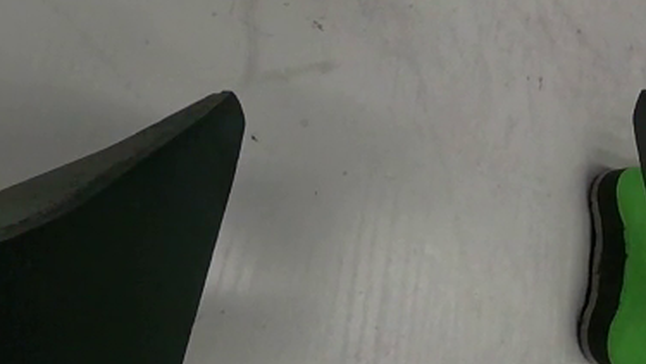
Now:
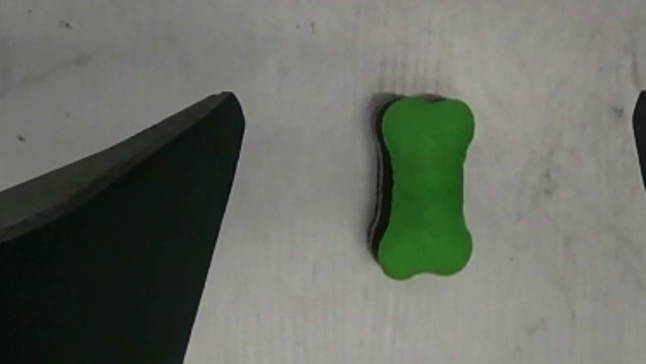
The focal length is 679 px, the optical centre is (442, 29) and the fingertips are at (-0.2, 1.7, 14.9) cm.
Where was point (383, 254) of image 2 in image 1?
[613, 340]
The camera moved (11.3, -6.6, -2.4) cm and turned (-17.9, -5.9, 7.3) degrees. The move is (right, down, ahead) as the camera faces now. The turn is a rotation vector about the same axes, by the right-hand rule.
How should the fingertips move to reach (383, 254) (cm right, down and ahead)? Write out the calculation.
Match in image 1: (613, 340)
Lens distortion: small
With the camera's turn undone = (613, 340) rotated by (17.9, 5.9, -7.3) degrees = (696, 89)
Disparity in x = 696 − 383 = 313 px
Pixels from centre = 696 − 442 = 254 px
Depth = (focal length × move right − pixels from centre × move ahead) ÷ disparity = (679 × 11.3 − 254 × (-2.4)) ÷ 313 = (7672.7 − (-609.6)) ÷ 313 = 8282.3 ÷ 313 = 26.5 cm
Right of the camera = (x − centre x) × depth ÷ focal length = (383 − 442) × 26.5 ÷ 679 = -2.3 cm
Down from the camera = (y − centre y) × depth ÷ focal length = (254 − 29) × 26.5 ÷ 679 = 8.8 cm
Offset = (right, down, depth) − fingertips = (-2.3, 8.8, 26.5) − (-0.2, 1.7, 14.9) = (-2.1, 7.1, 11.6) cm
Between the fingers? no
